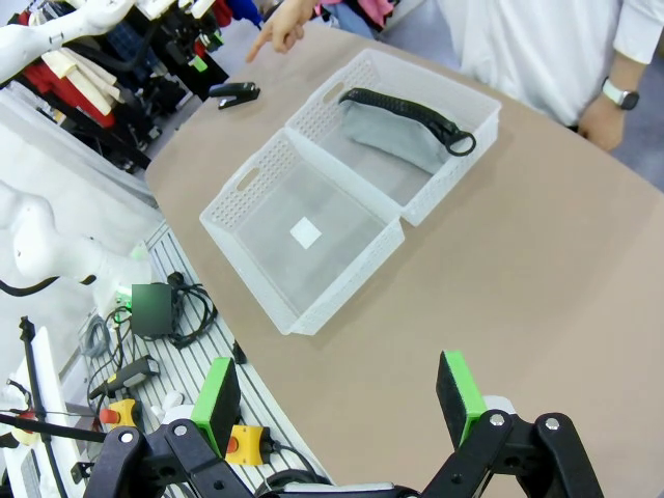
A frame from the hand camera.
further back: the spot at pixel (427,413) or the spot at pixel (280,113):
the spot at pixel (280,113)
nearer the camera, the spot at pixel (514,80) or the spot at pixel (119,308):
the spot at pixel (514,80)
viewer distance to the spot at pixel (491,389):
40 cm
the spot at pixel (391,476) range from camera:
41 cm
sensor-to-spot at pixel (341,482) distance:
43 cm
